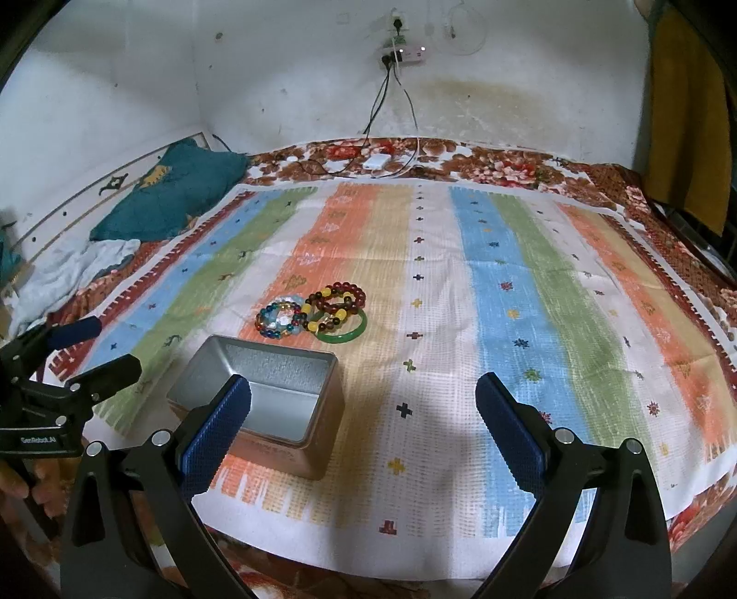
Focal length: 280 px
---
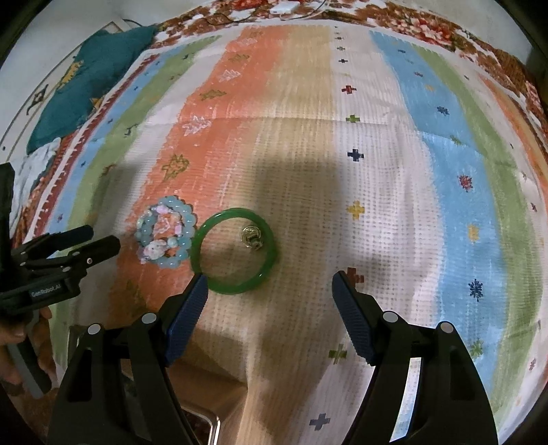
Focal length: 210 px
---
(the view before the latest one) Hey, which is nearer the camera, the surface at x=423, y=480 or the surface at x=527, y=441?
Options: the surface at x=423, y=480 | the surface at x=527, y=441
the surface at x=527, y=441
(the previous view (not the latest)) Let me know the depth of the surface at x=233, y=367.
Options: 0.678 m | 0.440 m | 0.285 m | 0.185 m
0.285 m
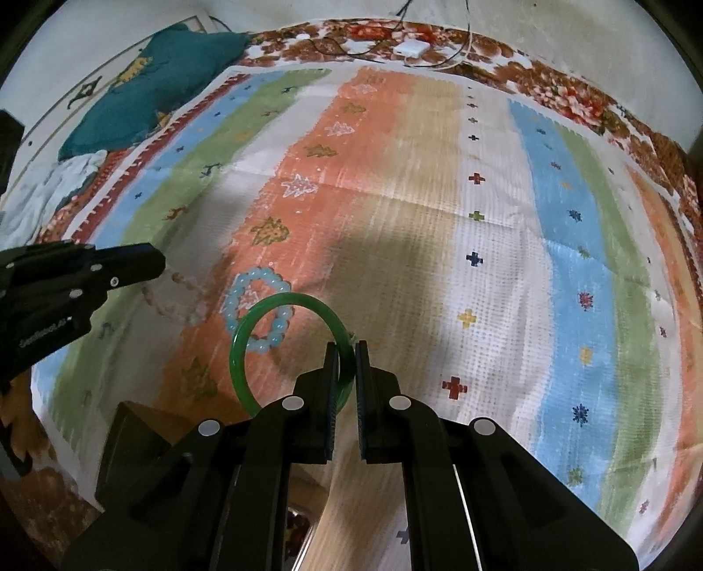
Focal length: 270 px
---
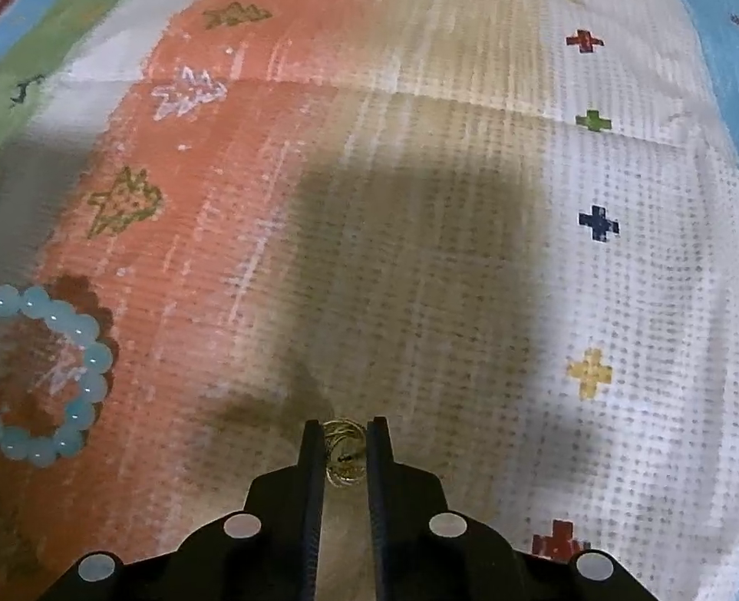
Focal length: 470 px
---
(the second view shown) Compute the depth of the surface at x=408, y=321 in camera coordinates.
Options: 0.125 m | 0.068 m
0.125 m
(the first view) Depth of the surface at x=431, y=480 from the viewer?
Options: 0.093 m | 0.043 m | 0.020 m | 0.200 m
0.200 m
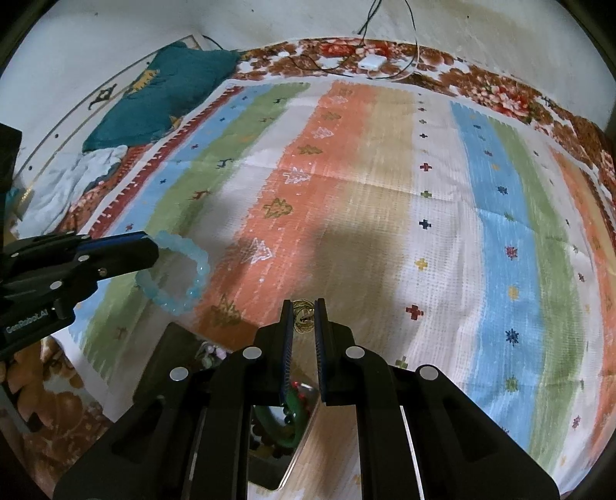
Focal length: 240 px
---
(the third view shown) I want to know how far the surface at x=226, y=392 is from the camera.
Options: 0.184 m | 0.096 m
0.184 m
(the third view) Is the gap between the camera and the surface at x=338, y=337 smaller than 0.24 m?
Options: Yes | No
Yes
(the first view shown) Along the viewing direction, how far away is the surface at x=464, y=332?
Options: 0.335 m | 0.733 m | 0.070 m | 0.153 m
0.335 m
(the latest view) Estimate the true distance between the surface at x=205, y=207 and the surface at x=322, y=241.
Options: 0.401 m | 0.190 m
0.190 m
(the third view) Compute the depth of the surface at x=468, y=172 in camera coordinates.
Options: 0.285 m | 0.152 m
0.285 m
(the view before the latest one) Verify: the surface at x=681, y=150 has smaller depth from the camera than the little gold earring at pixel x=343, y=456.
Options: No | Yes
No
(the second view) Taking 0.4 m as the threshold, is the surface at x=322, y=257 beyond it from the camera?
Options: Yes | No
No
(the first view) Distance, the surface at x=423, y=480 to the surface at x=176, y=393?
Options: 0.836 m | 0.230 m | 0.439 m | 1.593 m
0.230 m
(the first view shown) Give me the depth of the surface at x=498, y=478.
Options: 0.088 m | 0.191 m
0.191 m
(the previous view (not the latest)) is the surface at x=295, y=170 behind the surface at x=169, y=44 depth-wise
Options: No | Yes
No
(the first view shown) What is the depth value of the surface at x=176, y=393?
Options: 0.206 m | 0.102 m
0.206 m
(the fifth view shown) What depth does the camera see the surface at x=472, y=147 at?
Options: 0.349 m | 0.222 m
0.349 m
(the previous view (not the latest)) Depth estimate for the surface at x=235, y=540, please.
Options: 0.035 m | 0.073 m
0.073 m
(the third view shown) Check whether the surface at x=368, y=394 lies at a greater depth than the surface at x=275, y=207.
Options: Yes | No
No
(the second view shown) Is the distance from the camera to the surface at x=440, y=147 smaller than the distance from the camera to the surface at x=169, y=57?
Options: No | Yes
Yes
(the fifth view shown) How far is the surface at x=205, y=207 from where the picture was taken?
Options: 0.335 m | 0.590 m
0.335 m
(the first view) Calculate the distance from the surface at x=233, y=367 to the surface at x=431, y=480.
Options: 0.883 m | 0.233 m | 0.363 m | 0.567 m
0.233 m
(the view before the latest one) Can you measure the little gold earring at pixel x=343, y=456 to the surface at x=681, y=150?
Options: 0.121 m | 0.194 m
0.194 m
